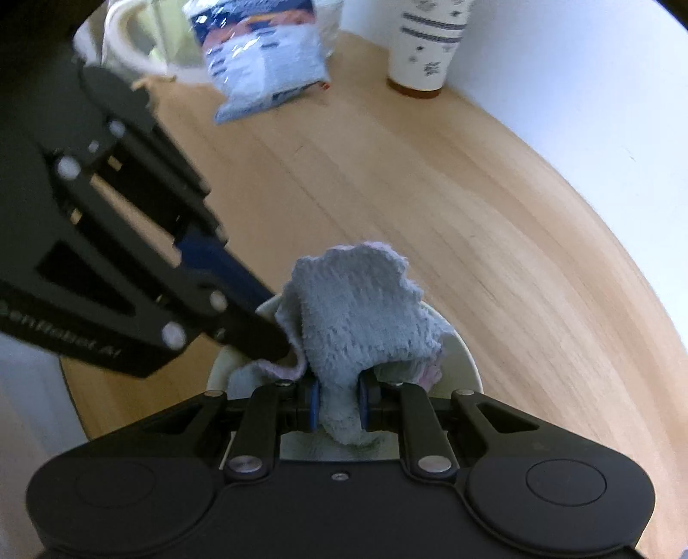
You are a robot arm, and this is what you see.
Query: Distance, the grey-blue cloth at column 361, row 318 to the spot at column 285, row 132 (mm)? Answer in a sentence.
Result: A string stretched from the grey-blue cloth at column 361, row 318 to the spot at column 285, row 132 would measure 215 mm.
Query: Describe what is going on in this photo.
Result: A black gripper in the foreground is at a crumpled grey-blue cloth, which sits over a pale round dish on a wooden table. Another black robot gripper reaches in from the left. A shiny plastic packet and a patterned white cup stand farther back on the table.
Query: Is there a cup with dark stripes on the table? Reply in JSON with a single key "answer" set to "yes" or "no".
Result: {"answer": "yes"}
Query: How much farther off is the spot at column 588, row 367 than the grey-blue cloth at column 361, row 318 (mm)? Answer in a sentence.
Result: Subtracting the depth of the grey-blue cloth at column 361, row 318 from that of the spot at column 588, row 367 gives 75 mm.
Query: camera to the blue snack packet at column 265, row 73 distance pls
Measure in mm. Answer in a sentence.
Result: The camera sees the blue snack packet at column 265, row 73 at a depth of 241 mm.
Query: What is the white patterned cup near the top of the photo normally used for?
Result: It is normally used for holding drinks.
